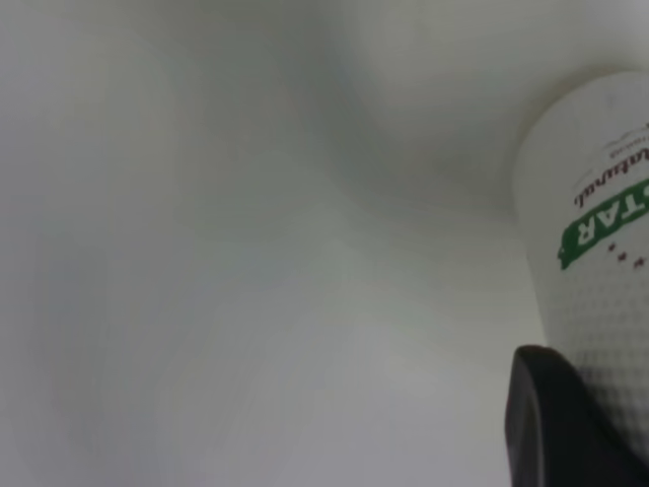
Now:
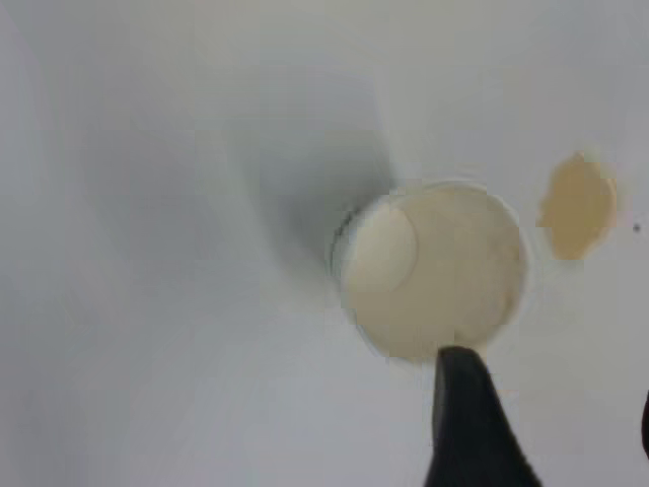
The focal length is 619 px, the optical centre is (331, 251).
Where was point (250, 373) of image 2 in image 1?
[334, 337]
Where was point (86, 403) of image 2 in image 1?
[56, 372]
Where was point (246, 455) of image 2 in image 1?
[318, 451]
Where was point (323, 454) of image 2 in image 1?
[438, 453]
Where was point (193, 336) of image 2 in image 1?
[238, 274]
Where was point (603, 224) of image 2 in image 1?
out of view
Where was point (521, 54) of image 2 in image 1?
out of view
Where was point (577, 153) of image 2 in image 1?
out of view
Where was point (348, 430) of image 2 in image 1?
[480, 423]
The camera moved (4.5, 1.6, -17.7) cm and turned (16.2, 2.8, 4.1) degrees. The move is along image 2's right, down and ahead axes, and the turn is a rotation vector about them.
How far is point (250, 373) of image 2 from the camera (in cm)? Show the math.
Match in image 1: (334, 337)
Lens distortion: small
Without the rotation = (334, 337) rotated by (-16.2, -2.8, -4.1) degrees = (316, 529)
Disparity in y = 529 − 373 = 156 px
Pixels from centre = 529 − 251 = 278 px
Depth = (focal length × move down − pixels from centre × move ahead) ÷ disparity = (619 × 1.6 − 278 × (-17.7)) ÷ 156 = (990.4 − (-4920.6)) ÷ 156 = 5911 ÷ 156 = 37.9 cm
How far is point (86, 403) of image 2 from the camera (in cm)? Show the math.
Match in image 1: (56, 372)
Lens distortion: small
Without the rotation = (56, 372) rotated by (-16.2, -2.8, -4.1) degrees = (3, 600)
Disparity in y = 600 − 403 = 197 px
Pixels from centre = 600 − 251 = 349 px
Depth = (focal length × move down − pixels from centre × move ahead) ÷ disparity = (619 × 1.6 − 349 × (-17.7)) ÷ 197 = (990.4 − (-6177.3)) ÷ 197 = 7167.7 ÷ 197 = 36.4 cm
